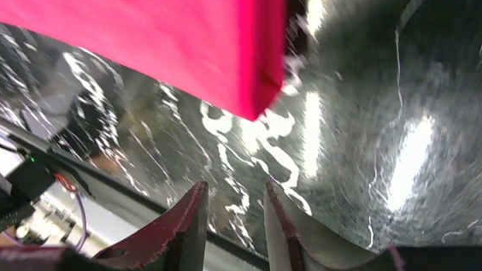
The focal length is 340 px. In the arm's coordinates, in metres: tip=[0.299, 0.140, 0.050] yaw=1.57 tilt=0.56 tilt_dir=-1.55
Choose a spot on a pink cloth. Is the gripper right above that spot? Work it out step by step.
Pink cloth: pixel (185, 10)
Spot straight below the gripper: (282, 125)
Error right in the picture ~ -0.039 m
Error up in the picture ~ 0.061 m
Picture right, in the arm's axes = (cos(yaw), sin(yaw)) = (cos(1.57), sin(1.57)) = (0.001, 1.000)
Picture up, in the arm's axes = (-sin(yaw), cos(yaw)) = (-1.000, 0.001)
Move = error right * picture right + error up * picture up = -0.039 * (0.001, 1.000) + 0.061 * (-1.000, 0.001) = (-0.061, -0.039) m
New position = tip + move = (0.299, 0.140) + (-0.061, -0.039) = (0.238, 0.101) m
Distance to move = sqrt((-0.061)**2 + (-0.039)**2) = 0.072 m
Lined up (within 0.02 m)? 0.072 >= 0.02, so no
